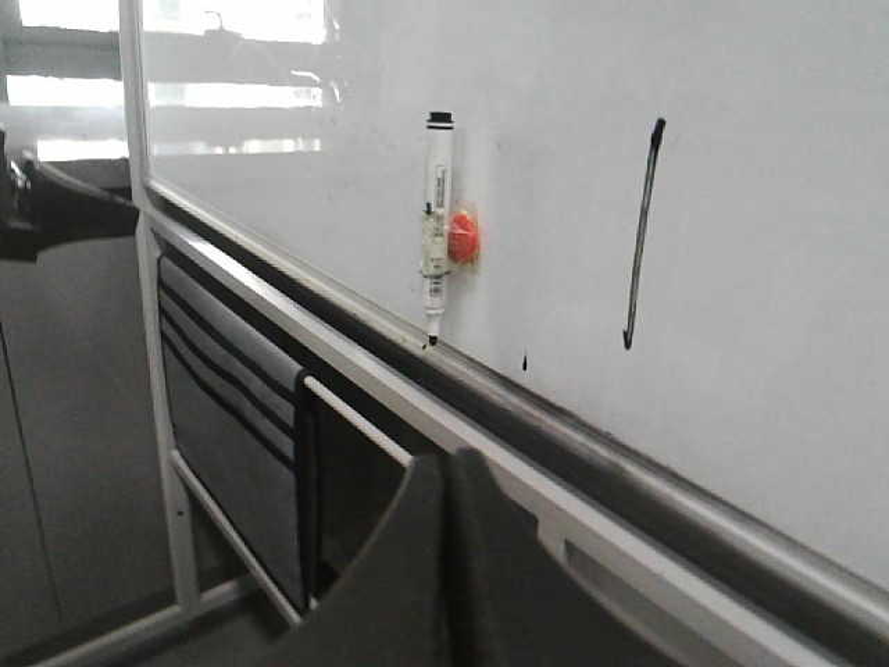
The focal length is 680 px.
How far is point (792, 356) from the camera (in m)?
0.259
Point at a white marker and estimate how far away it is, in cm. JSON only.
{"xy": [439, 138], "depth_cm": 36.8}
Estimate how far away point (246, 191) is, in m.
0.632
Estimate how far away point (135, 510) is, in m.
1.067
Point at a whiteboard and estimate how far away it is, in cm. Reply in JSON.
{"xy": [752, 385], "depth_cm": 27.4}
